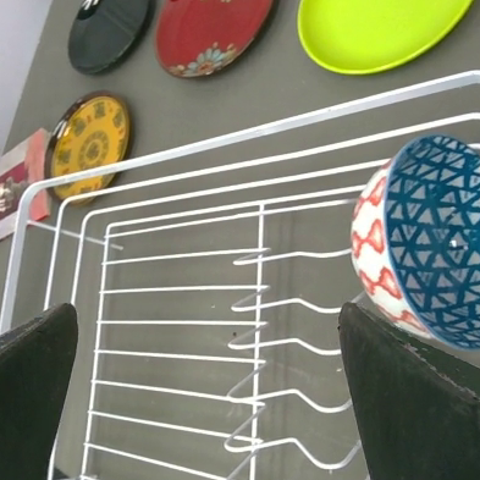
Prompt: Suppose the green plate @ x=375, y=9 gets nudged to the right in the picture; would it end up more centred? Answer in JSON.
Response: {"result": "no"}

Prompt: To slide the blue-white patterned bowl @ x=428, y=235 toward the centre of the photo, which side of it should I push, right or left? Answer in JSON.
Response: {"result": "right"}

